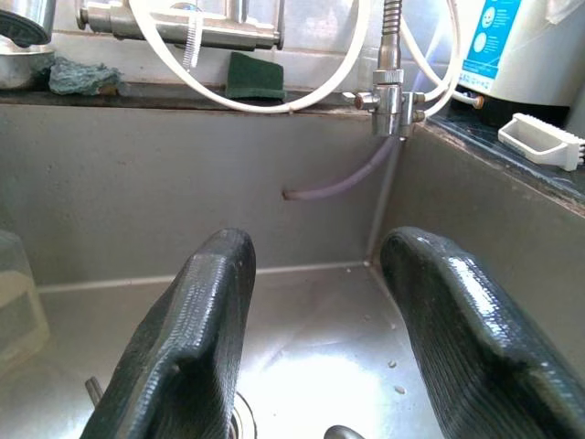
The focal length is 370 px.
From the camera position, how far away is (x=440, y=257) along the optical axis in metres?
0.073

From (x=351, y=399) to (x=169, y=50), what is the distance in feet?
1.236

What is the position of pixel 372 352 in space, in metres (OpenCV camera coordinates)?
(0.087, 0.150, 0.393)

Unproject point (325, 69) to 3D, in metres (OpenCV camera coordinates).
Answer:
(0.039, -0.171, 0.427)

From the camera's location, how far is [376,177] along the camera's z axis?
0.451 meters

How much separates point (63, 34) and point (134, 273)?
0.259 m

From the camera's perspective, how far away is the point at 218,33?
344mm

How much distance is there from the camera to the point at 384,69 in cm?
28.3

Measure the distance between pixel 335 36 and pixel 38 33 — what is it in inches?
13.02

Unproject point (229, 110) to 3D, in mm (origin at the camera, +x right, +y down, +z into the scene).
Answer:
(-64, -107, 369)

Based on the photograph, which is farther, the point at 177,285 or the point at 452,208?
the point at 452,208

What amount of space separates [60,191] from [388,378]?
383 mm

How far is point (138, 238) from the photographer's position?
0.410 m

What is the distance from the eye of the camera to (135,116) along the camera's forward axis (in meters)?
0.347

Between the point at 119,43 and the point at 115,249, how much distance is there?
217 mm

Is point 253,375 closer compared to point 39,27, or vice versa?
point 39,27

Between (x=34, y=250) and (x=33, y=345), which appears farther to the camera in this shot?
(x=34, y=250)

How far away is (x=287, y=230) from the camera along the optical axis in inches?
18.01

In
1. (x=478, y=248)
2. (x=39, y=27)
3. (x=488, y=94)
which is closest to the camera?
(x=39, y=27)

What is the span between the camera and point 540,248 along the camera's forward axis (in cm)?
26.8

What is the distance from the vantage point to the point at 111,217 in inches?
15.36

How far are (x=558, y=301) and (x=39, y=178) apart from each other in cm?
46.0

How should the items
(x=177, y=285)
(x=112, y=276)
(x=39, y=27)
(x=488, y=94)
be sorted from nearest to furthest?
(x=177, y=285)
(x=39, y=27)
(x=488, y=94)
(x=112, y=276)
